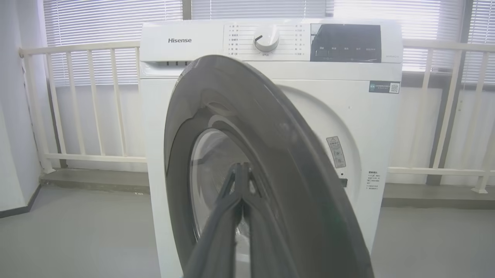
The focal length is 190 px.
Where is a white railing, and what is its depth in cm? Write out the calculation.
Location: (441, 171)
Edges: (79, 45), (88, 160)
Size in pixels = √((88 - 79)² + (160 - 45)²) = 115 px
Physical size ≈ 74.6 cm
Depth = focal length × physical size / size in pixels = 190 × 74.6 / 115 = 123.3 cm
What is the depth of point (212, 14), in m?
1.162
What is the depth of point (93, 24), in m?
1.170
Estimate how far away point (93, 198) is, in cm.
122.5
